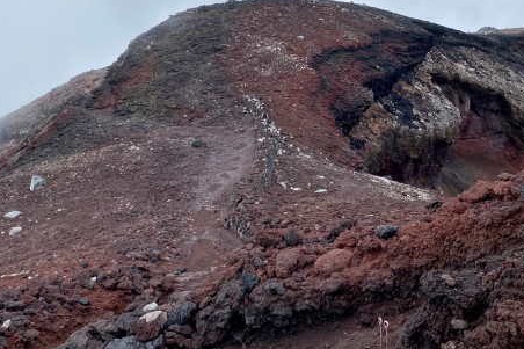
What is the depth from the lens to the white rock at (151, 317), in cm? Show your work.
Edge pixels: (138, 319), (167, 320)
Real size across the line of sight ≈ 30.3 cm
Apparent size = √((167 - 138)² + (320 - 319)²) = 29 px
Focal length ≈ 630 px
Distance from the camera = focal length · real size / apparent size = 630 · 30.3 / 29 = 658.2 cm
